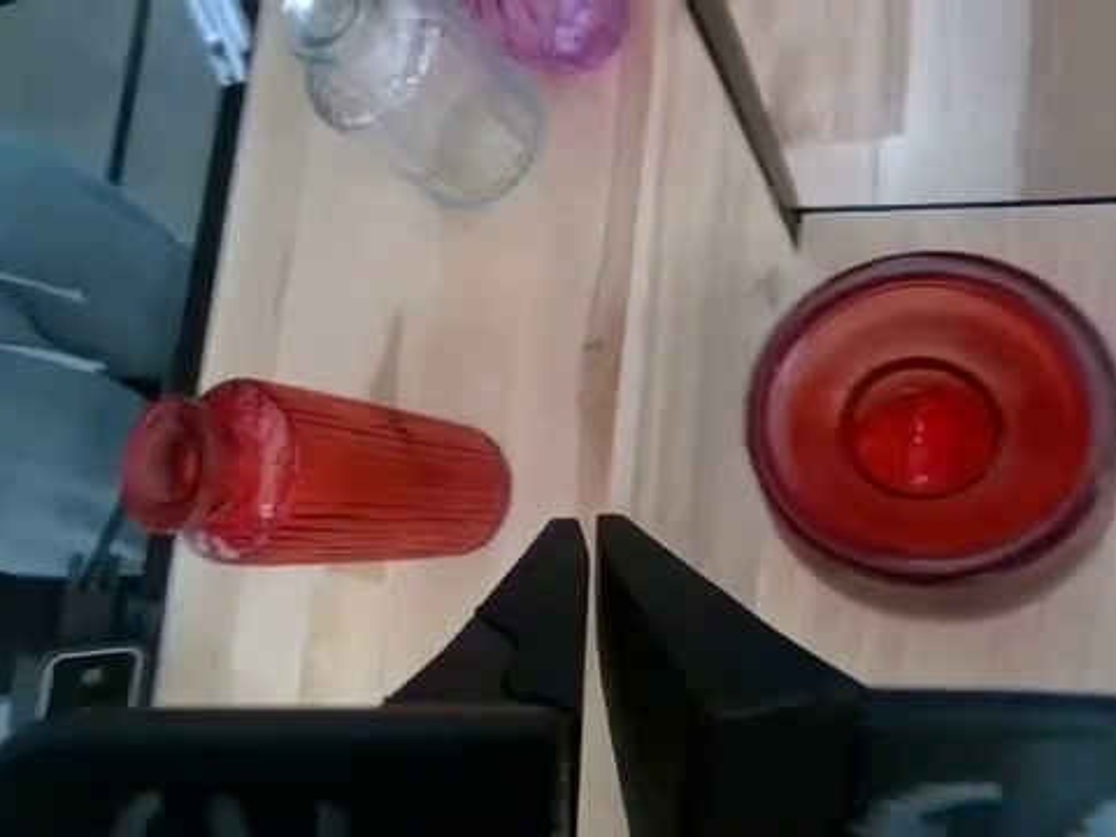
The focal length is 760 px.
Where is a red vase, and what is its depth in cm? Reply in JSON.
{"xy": [291, 475], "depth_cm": 20.0}
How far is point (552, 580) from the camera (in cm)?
8.2
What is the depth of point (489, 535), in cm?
29.0
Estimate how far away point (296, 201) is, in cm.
37.1
